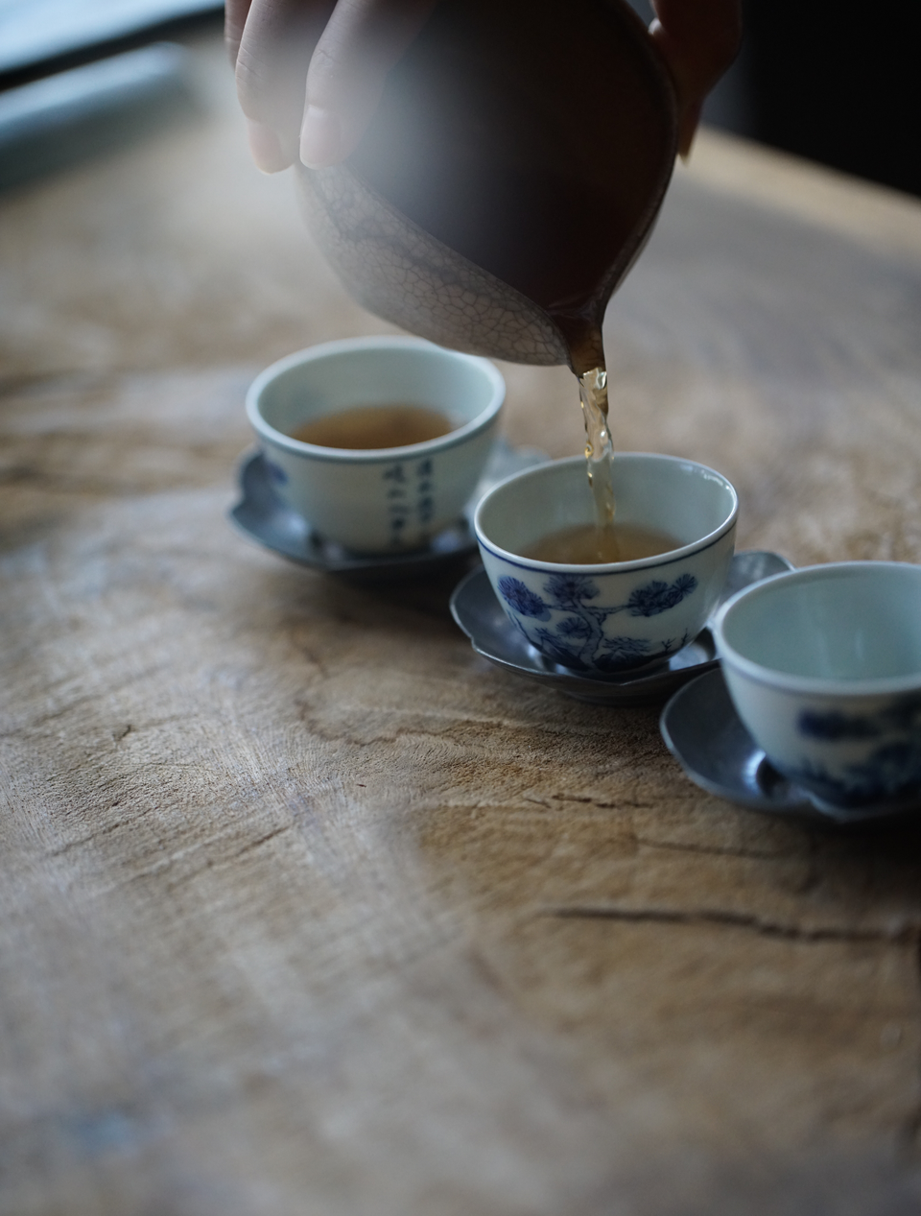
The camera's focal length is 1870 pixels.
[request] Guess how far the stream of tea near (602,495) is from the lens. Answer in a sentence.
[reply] I'd estimate 50.7cm.
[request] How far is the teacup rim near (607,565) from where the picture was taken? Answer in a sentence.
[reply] It's 45.9cm away.
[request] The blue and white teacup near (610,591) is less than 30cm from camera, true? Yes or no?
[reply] no
